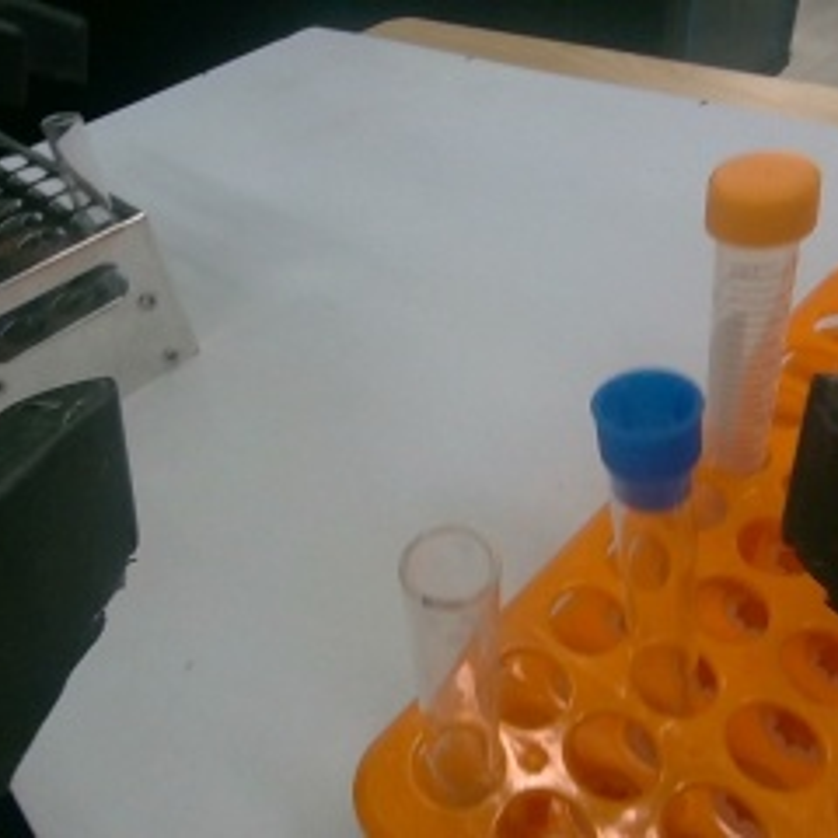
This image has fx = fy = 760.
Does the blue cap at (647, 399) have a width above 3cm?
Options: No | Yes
No
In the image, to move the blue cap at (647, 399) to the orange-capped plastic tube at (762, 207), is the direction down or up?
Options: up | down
up
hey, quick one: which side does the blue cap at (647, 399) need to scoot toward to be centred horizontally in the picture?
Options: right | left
left
